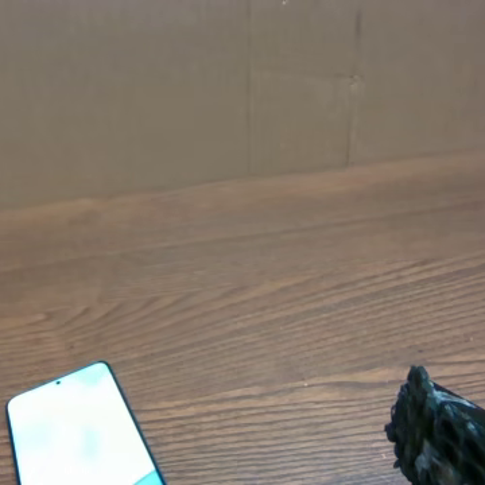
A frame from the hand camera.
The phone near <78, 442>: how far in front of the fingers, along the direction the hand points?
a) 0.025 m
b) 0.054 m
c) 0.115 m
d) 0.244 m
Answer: c
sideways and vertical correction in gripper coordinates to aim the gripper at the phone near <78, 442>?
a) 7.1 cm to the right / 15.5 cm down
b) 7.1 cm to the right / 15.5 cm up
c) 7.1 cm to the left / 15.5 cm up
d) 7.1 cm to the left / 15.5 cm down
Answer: d
